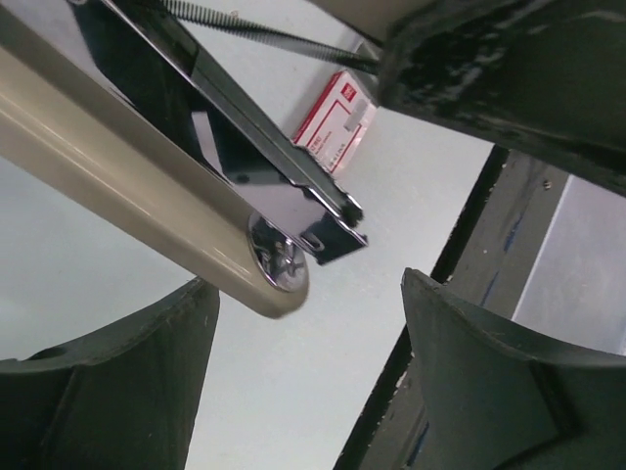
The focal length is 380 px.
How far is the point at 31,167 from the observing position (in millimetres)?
84

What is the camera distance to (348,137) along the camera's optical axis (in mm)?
248

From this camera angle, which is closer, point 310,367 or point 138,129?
point 138,129

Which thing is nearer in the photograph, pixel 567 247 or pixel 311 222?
pixel 311 222

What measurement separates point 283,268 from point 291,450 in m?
0.18

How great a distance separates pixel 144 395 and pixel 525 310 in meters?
0.44

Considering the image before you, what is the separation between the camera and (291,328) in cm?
24.3

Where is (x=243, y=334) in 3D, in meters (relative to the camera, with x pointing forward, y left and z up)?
(0.223, 0.043, -0.056)

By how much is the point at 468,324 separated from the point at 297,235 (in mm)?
54

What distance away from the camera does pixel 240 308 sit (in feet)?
0.73

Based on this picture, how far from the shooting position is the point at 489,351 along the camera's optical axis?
8.6cm

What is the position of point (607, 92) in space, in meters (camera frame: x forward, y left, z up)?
(0.056, -0.043, 0.021)

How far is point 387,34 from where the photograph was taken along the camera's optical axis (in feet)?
0.20

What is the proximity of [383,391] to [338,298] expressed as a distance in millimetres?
94

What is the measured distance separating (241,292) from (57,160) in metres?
0.06

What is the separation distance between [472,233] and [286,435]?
9.40 inches

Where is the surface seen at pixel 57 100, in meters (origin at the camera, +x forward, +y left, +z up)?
(0.081, 0.055, 0.029)

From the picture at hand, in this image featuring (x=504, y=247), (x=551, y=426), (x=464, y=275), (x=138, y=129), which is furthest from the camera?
(x=504, y=247)

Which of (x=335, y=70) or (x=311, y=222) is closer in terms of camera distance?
(x=311, y=222)

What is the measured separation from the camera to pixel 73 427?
0.207 feet

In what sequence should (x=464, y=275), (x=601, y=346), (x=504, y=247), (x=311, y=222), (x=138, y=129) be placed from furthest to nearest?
(x=601, y=346), (x=504, y=247), (x=464, y=275), (x=311, y=222), (x=138, y=129)

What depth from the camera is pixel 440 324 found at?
11.8cm

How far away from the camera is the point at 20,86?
0.08m
